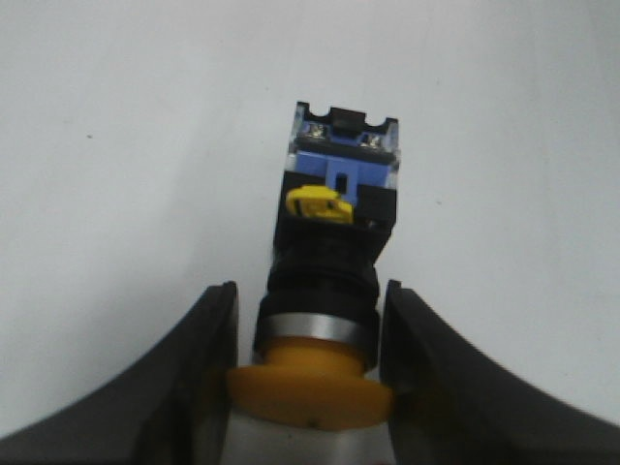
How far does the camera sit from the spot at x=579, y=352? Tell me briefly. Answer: The spot at x=579, y=352 has a depth from the camera of 13.9 centimeters.
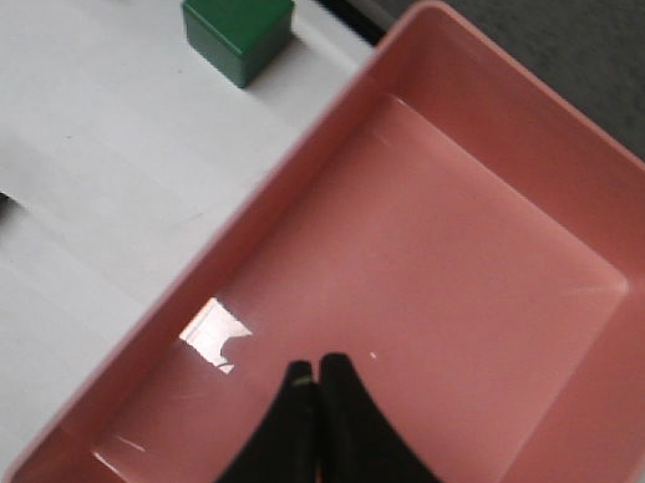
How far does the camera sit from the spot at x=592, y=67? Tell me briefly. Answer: The spot at x=592, y=67 has a depth from the camera of 33.6 centimeters.
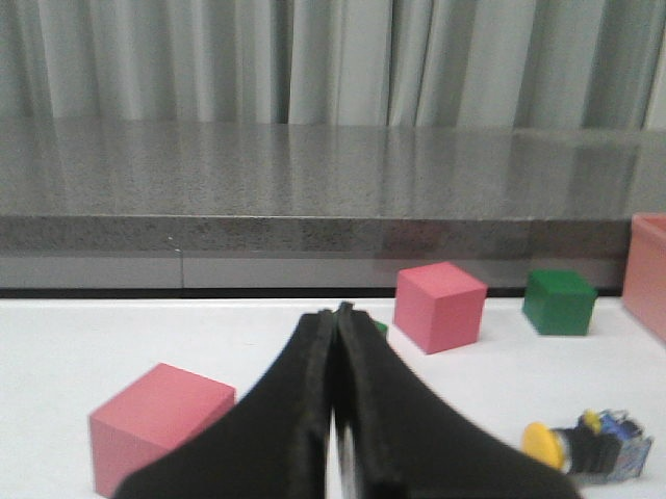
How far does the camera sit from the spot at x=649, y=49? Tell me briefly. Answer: The spot at x=649, y=49 has a depth from the camera of 110.8 centimeters.
